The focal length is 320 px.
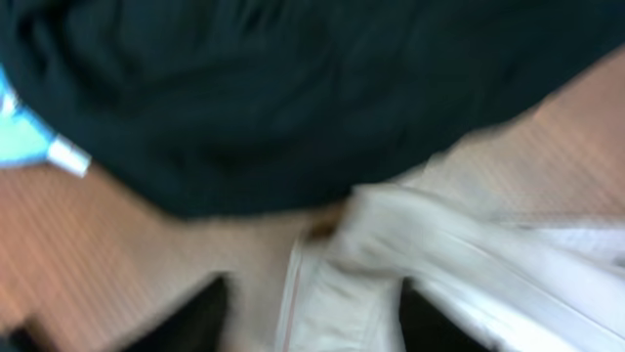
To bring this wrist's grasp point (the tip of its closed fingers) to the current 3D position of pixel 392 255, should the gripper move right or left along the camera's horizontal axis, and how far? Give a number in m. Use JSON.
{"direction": "right", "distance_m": 0.052}

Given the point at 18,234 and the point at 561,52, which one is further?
the point at 18,234

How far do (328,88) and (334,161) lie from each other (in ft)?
0.15

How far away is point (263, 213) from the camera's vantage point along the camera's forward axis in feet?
0.67

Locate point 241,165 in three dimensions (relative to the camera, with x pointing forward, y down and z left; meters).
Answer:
(0.196, -0.007, 0.044)

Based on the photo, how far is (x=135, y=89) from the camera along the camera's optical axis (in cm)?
19.8

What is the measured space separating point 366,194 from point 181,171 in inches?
4.70

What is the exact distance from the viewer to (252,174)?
0.643ft

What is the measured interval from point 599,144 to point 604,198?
35mm

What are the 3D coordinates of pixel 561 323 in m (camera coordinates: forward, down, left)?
(0.194, 0.090, -0.153)

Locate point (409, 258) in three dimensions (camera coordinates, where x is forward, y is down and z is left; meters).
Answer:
(0.205, 0.053, -0.062)

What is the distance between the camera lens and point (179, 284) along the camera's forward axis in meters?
0.22

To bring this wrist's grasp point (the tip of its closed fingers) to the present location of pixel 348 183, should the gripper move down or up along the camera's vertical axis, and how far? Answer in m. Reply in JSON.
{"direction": "up", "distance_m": 0.030}

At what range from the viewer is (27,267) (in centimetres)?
22.8

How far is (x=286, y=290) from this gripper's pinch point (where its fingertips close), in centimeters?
12.4

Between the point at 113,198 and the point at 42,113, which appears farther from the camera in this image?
the point at 113,198

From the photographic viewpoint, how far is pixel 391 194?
209 millimetres

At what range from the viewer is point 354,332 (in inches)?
8.06

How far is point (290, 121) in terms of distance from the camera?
0.20 meters

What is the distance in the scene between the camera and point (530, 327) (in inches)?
7.69

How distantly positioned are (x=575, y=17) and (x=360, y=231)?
0.635ft

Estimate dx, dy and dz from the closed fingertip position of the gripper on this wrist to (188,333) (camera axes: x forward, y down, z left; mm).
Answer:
(-27, 0, 26)

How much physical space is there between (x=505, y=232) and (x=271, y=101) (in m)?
0.17

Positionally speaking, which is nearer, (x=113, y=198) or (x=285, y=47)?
(x=285, y=47)

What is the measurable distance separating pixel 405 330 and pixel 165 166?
170 millimetres
